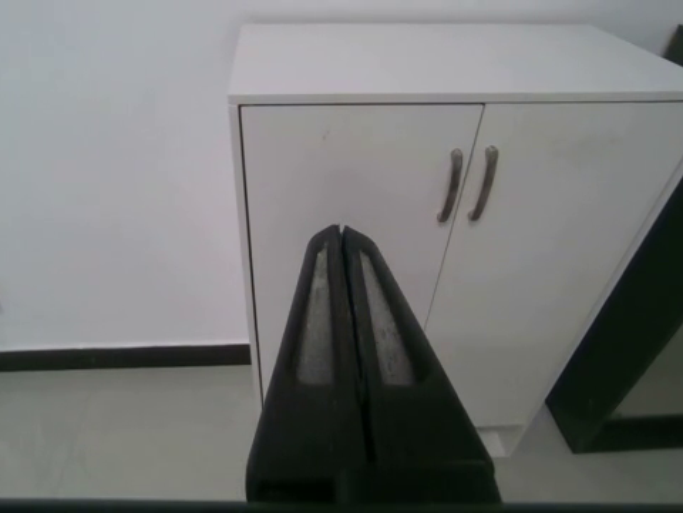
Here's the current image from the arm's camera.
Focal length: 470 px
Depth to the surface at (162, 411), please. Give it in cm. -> 103.8 cm
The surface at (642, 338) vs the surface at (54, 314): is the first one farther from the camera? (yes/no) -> no
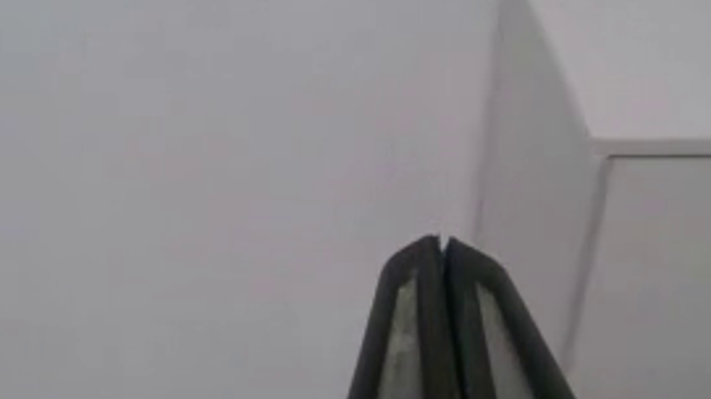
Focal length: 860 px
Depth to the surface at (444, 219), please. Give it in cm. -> 80.7 cm
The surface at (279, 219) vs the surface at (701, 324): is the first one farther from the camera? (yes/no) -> yes
